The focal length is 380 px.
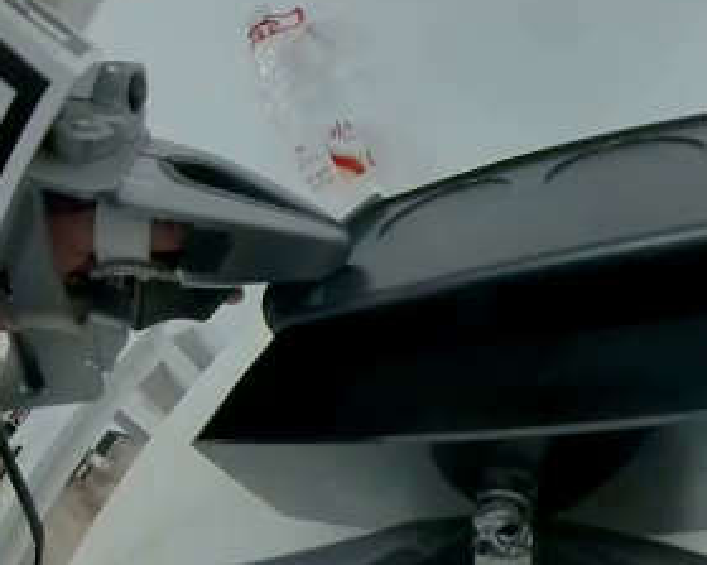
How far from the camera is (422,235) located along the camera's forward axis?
188mm

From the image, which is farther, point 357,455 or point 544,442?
point 357,455

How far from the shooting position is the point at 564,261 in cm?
10.9

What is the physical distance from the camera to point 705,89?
10.61 inches

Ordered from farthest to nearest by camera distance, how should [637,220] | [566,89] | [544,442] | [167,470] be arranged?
1. [566,89]
2. [167,470]
3. [637,220]
4. [544,442]

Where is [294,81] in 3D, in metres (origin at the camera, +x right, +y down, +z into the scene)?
(-0.083, -0.244, 0.478)

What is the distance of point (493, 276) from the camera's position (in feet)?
0.41

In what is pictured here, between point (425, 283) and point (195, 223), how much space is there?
0.09 metres

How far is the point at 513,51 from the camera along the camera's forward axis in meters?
0.37

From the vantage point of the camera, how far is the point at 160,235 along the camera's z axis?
14.7 centimetres

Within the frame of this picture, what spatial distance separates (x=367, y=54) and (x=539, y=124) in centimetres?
22.2

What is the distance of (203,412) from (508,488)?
0.31m

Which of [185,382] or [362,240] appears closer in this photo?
[362,240]

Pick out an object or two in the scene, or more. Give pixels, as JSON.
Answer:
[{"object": "small metal drawer knob", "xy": [498, 525]}]

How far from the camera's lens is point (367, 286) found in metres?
0.17

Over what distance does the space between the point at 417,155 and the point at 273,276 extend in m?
0.37

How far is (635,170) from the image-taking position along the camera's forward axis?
136 mm

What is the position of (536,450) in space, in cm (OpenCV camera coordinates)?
(4.6, 4.5, 8.6)
